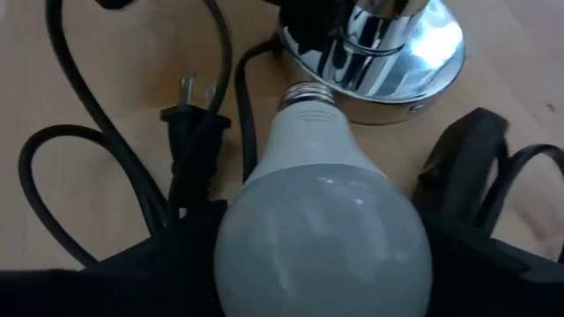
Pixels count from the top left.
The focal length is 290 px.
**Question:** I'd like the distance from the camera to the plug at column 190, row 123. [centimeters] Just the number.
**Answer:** 11.4

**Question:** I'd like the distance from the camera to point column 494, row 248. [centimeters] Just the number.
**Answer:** 6.7

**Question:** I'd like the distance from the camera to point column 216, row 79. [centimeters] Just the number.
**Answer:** 14.3

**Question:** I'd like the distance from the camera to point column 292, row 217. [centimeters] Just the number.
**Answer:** 6.6

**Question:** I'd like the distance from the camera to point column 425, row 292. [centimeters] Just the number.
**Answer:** 6.8

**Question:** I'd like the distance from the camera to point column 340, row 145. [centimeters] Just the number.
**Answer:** 8.1

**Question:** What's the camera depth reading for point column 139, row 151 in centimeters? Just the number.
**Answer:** 12.3

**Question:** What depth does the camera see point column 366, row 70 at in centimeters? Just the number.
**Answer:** 13.1

